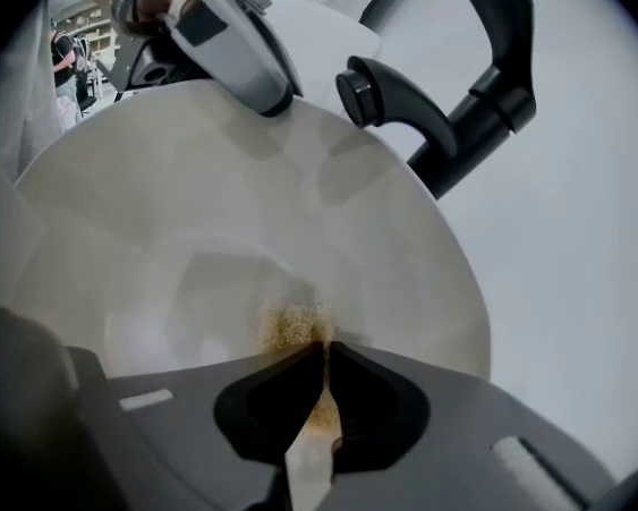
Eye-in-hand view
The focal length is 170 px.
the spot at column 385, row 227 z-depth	3.9 inches
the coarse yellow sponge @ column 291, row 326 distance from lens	4.9 inches
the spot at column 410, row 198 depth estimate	3.5 inches
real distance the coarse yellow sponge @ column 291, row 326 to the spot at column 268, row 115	5.5 inches
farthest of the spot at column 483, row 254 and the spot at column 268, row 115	the spot at column 483, row 254
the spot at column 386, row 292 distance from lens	4.0 inches
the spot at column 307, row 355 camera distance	3.6 inches
